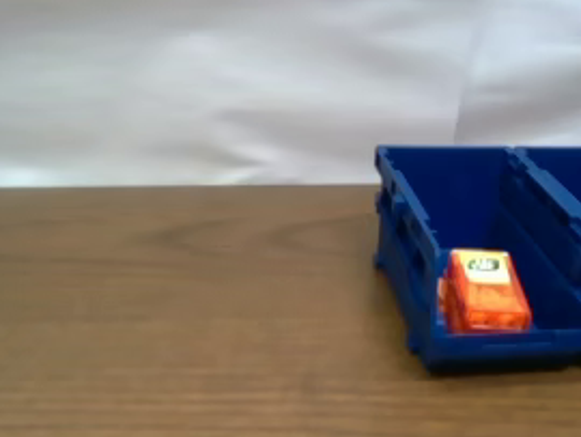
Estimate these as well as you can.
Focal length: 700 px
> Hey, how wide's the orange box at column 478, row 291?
Somewhere near 1.8 inches.
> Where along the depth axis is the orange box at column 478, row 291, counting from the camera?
Close to 15.4 inches.
